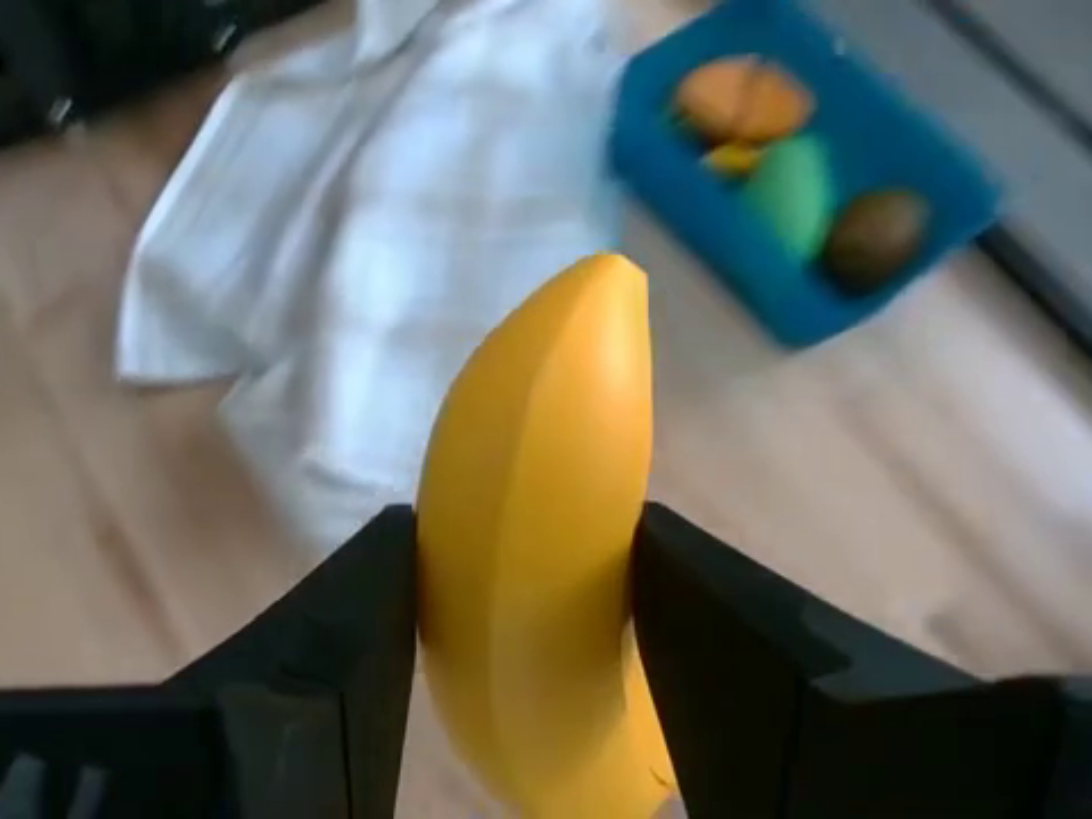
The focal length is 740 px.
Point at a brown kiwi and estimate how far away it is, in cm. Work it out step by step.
Location: (877, 228)
Edge pixels: (835, 277), (915, 196)
Apparent size = √((915 - 835)² + (277 - 196)²) = 114 px
True size ≈ 5.9 cm
Depth = focal length × true size / apparent size = 740 × 5.9 / 114 = 38.3 cm
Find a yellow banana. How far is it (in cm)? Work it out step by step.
Location: (544, 456)
Edge pixels: (417, 547), (632, 535)
Apparent size = √((632 - 417)² + (547 - 535)²) = 215 px
True size ≈ 2.7 cm
Depth = focal length × true size / apparent size = 740 × 2.7 / 215 = 9.3 cm
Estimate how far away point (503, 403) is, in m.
0.088
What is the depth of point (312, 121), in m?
0.445
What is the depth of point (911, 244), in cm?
39.5
